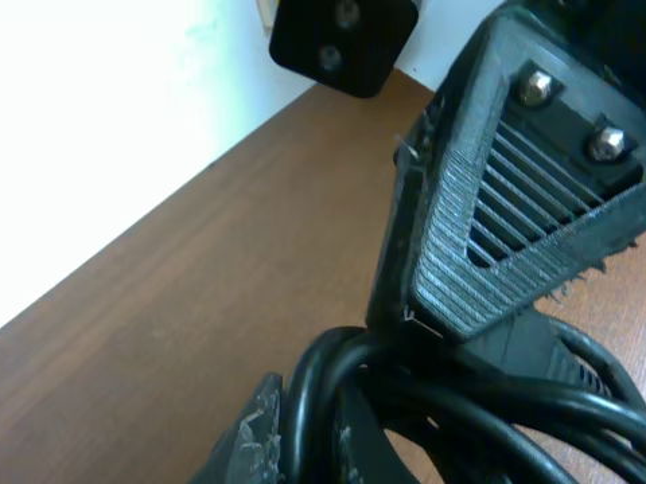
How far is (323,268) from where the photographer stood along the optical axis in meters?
0.473

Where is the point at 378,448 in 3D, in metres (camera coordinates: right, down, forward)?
(0.008, 0.030, 0.063)

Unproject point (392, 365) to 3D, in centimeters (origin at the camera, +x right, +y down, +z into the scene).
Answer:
(1.6, 2.8, 10.0)

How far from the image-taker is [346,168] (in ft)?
2.011

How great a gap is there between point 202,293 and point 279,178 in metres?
0.222

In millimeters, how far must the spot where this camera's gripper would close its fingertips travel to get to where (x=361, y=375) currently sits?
13

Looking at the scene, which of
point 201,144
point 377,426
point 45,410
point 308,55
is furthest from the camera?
point 201,144

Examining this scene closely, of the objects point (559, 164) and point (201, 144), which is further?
point (201, 144)

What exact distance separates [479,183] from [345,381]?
0.051m

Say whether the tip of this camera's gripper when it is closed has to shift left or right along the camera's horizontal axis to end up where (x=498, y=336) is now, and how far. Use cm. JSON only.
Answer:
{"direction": "right", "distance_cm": 4.3}

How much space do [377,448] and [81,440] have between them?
40.4 centimetres

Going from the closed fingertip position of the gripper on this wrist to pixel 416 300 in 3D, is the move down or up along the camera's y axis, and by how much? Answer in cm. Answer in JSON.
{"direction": "up", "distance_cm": 2.2}

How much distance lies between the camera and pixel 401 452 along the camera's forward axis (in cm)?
31.6

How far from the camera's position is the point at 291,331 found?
418 millimetres

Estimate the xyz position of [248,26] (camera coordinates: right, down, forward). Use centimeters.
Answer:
(-12.0, -34.8, 69.9)

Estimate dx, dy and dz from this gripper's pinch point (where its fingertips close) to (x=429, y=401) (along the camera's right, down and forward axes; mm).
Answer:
(26, 1, 1)

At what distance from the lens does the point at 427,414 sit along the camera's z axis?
10.0 centimetres

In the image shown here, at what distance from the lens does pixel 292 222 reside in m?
0.544

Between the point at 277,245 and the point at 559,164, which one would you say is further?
the point at 277,245

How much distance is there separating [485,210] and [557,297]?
34.4 cm

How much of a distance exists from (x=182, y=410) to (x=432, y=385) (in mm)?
334

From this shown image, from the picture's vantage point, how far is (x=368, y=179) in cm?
58.2

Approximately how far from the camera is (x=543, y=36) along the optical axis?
0.350 ft

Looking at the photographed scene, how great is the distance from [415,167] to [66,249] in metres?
0.556

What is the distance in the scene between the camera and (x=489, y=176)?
98 millimetres

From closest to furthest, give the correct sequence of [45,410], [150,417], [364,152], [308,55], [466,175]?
1. [466,175]
2. [308,55]
3. [150,417]
4. [45,410]
5. [364,152]

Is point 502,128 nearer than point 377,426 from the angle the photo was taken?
No
